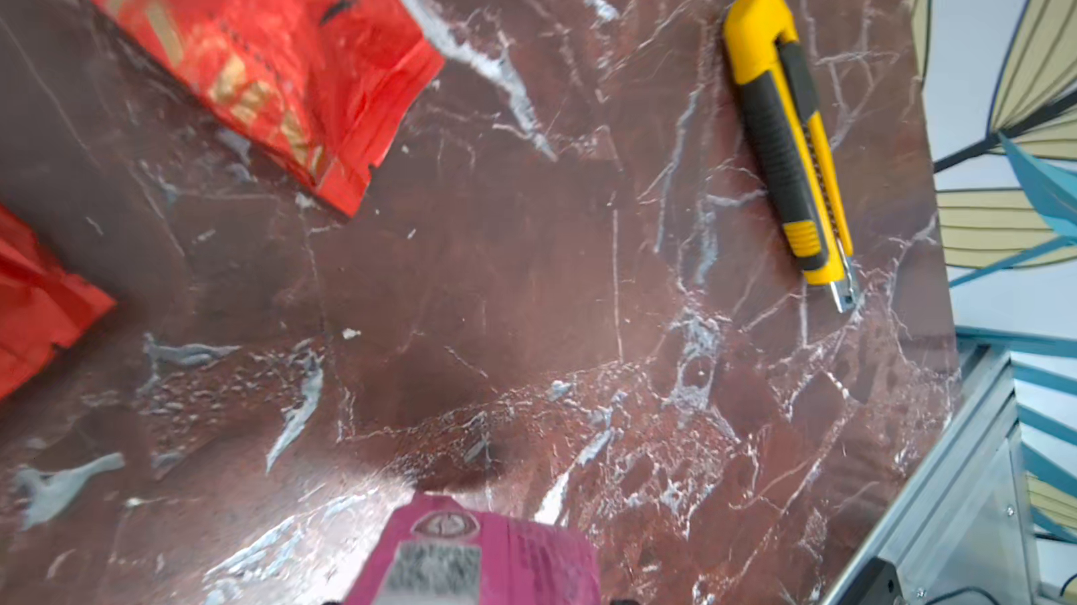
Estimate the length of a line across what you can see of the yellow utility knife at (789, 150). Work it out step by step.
Real size ≈ 3.4 cm
Opposite edges: (758, 159), (828, 141)
Apparent size = √((828 - 758)² + (159 - 141)²) = 72 px
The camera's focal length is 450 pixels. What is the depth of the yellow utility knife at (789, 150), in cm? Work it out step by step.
Distance from the camera = focal length · real size / apparent size = 450 · 3.4 / 72 = 21.2 cm
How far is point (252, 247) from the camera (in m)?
0.134
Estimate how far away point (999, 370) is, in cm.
37.3
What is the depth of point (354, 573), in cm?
15.7
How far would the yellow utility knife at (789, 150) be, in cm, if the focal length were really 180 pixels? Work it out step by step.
Distance from the camera = focal length · real size / apparent size = 180 · 3.4 / 72 = 8.5 cm
